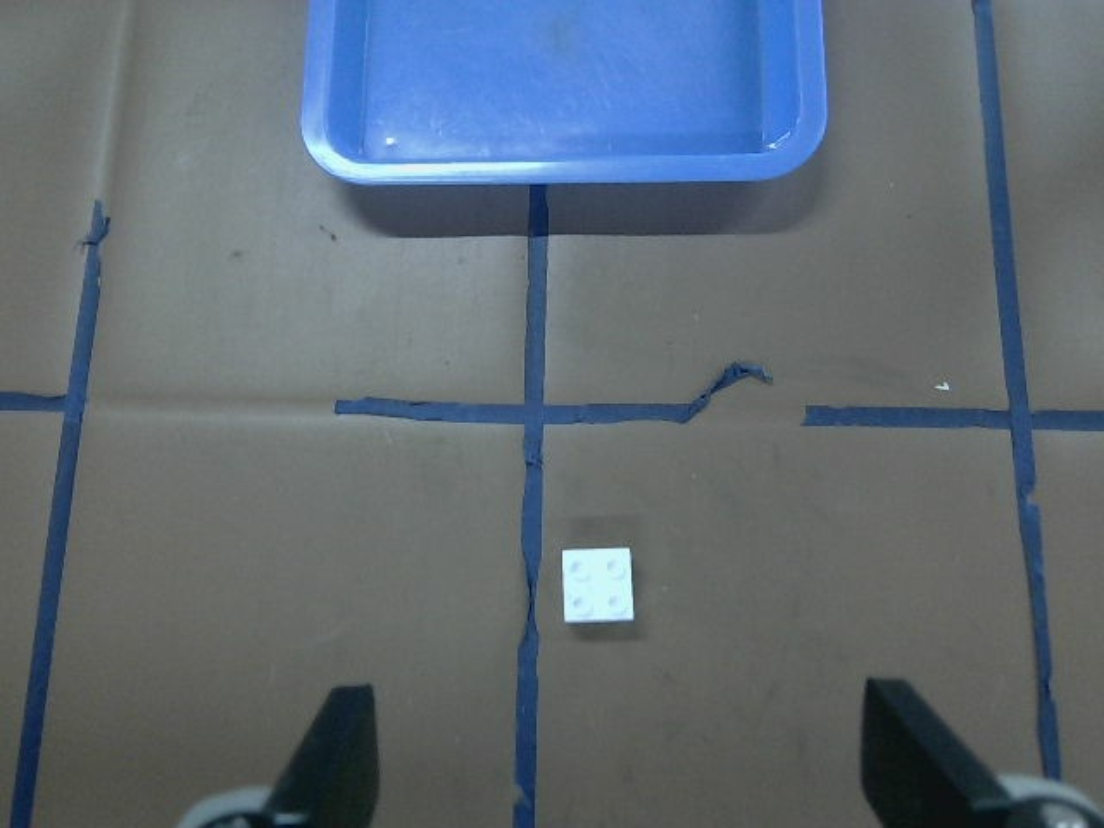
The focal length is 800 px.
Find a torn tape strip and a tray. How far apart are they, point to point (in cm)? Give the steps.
Torn tape strip: pixel (90, 292), depth ~ 42.8 cm
Tray: pixel (423, 90), depth ~ 44.0 cm
Gap across the image ~ 20.9 cm
Depth gap = 44.0 - 42.8 = 1.2 cm
Straight-line distance = sqrt(gap across the image**2 + depth gap**2) = sqrt(20.9**2 + 1.2**2) = 20.9 cm
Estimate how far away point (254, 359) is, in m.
0.417
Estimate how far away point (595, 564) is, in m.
0.371
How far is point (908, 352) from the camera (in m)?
0.402
